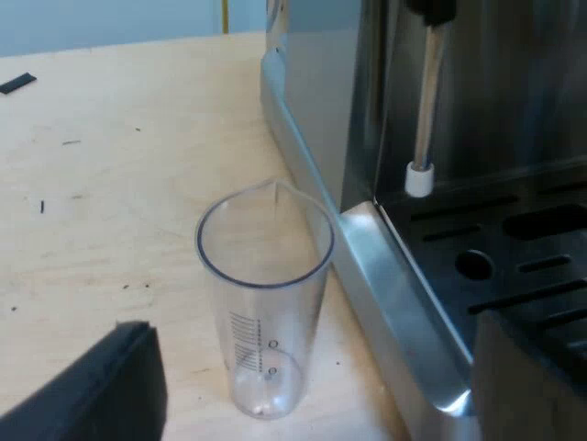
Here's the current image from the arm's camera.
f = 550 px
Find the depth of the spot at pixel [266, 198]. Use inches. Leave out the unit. 9.3
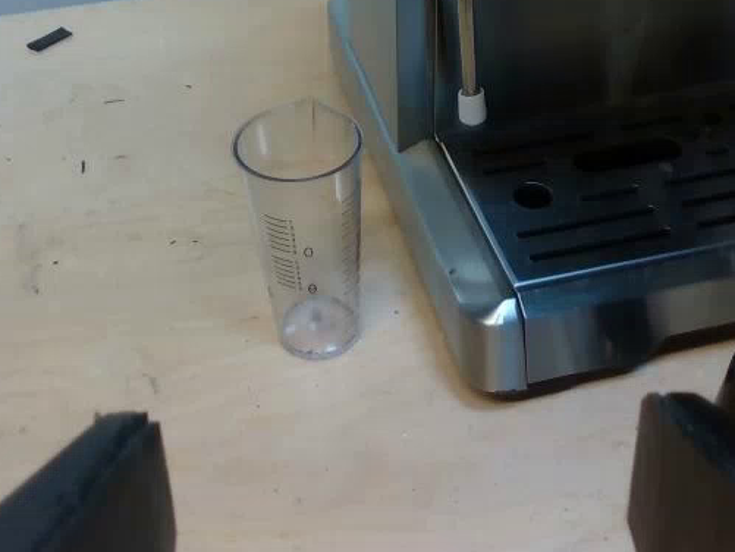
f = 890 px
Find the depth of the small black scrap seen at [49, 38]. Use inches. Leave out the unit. 25.5
